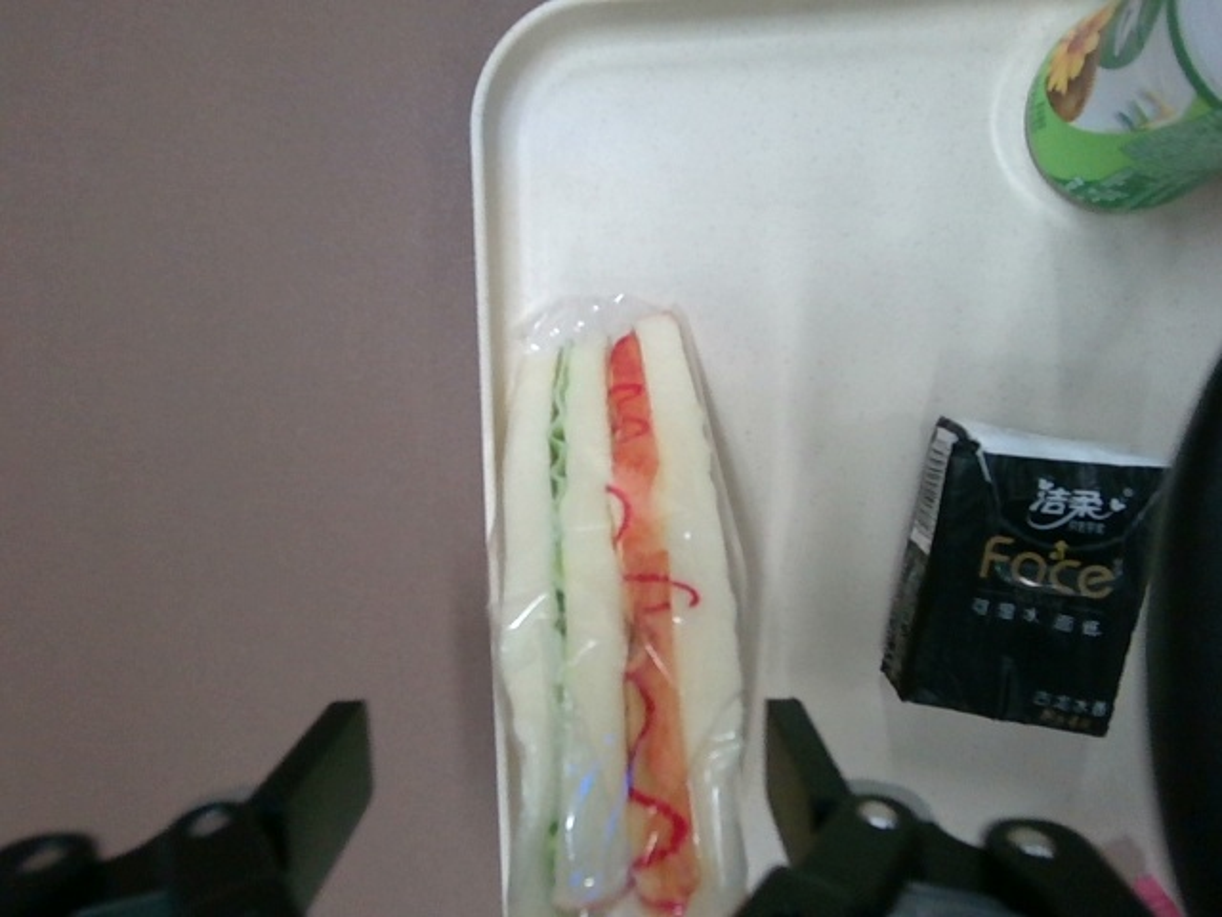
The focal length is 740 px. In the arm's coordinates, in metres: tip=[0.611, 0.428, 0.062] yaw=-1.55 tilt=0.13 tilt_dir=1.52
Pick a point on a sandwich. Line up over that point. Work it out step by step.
Sandwich: at (623, 612)
Going straight down, the gripper lands at: (573, 712)
Error right in the image ≈ 0.010 m
Error up in the image ≈ 0.021 m
Image right, in the arm's axes = (cos(yaw), sin(yaw)) = (cos(-1.55), sin(-1.55)) = (0.021, -1.000)
Image up, in the arm's axes = (-sin(yaw), cos(yaw)) = (1.000, 0.021)
Move = error right × image right + error up × image up = 0.010 × (0.021, -1.000) + 0.021 × (1.000, 0.021) = (0.021, -0.010) m
Goal = tip + move = (0.611, 0.428) + (0.021, -0.010) = (0.632, 0.418) m
Length of the move = √(0.021² + (-0.010)²) = 0.023 m
Lined up before moving (within 0.02 m)? 0.023 ≥ 0.02, so no
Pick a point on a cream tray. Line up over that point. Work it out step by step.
Cream tray: at (802, 230)
Going straight down, the gripper lands at: (573, 712)
Error right in the image ≈ 0.053 m
Error up in the image ≈ 0.109 m
Image right, in the arm's axes = (cos(yaw), sin(yaw)) = (cos(-1.55), sin(-1.55)) = (0.021, -1.000)
Image up, in the arm's axes = (-sin(yaw), cos(yaw)) = (1.000, 0.021)
Move = error right × image right + error up × image up = 0.053 × (0.021, -1.000) + 0.109 × (1.000, 0.021) = (0.110, -0.051) m
Goal = tip + move = (0.611, 0.428) + (0.110, -0.051) = (0.721, 0.377) m
Length of the move = √(0.110² + (-0.051)²) = 0.121 m
Lined up before moving (within 0.02 m)? 0.121 ≥ 0.02, so no
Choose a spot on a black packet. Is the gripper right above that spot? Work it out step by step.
Black packet: at (1020, 572)
Going straight down, the gripper lands at: (573, 712)
Error right in the image ≈ 0.103 m
Error up in the image ≈ 0.020 m
Image right, in the arm's axes = (cos(yaw), sin(yaw)) = (cos(-1.55), sin(-1.55)) = (0.021, -1.000)
Image up, in the arm's axes = (-sin(yaw), cos(yaw)) = (1.000, 0.021)
Move = error right × image right + error up × image up = 0.103 × (0.021, -1.000) + 0.020 × (1.000, 0.021) = (0.022, -0.103) m
Goal = tip + move = (0.611, 0.428) + (0.022, -0.103) = (0.633, 0.325) m
Length of the move = √(0.022² + (-0.103)²) = 0.105 m
Lined up (within 0.02 m)? 0.105 ≥ 0.02, so no
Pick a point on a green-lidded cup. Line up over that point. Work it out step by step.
Green-lidded cup: at (1129, 85)
Going straight down, the gripper lands at: (573, 712)
Error right in the image ≈ 0.115 m
Error up in the image ≈ 0.128 m
Image right, in the arm's axes = (cos(yaw), sin(yaw)) = (cos(-1.55), sin(-1.55)) = (0.021, -1.000)
Image up, in the arm's axes = (-sin(yaw), cos(yaw)) = (1.000, 0.021)
Move = error right × image right + error up × image up = 0.115 × (0.021, -1.000) + 0.128 × (1.000, 0.021) = (0.130, -0.112) m
Goal = tip + move = (0.611, 0.428) + (0.130, -0.112) = (0.741, 0.316) m
Length of the move = √(0.130² + (-0.112)²) = 0.172 m
Lined up before moving (within 0.02 m)? 0.172 ≥ 0.02, so no
